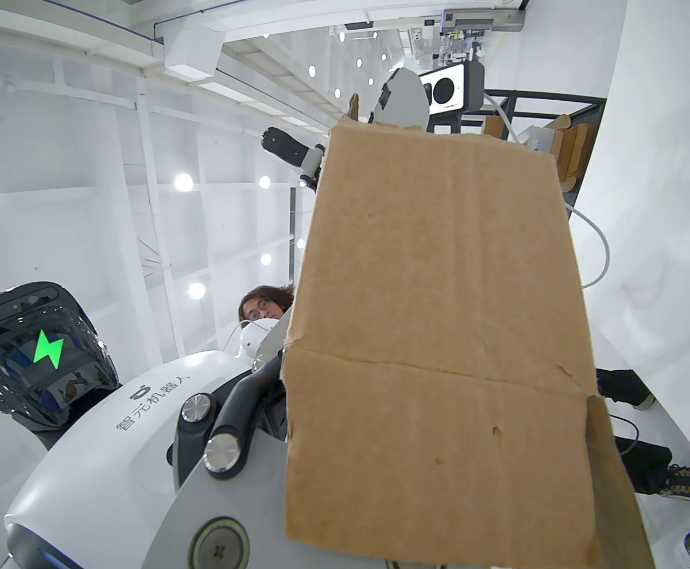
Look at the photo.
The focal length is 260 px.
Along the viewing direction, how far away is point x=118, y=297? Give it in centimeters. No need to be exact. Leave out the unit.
230

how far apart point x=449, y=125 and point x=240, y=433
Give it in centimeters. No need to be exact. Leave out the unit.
25

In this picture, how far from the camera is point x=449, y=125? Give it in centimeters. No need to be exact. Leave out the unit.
21

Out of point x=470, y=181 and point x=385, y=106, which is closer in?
point x=470, y=181

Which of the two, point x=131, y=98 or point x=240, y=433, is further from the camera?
point x=131, y=98

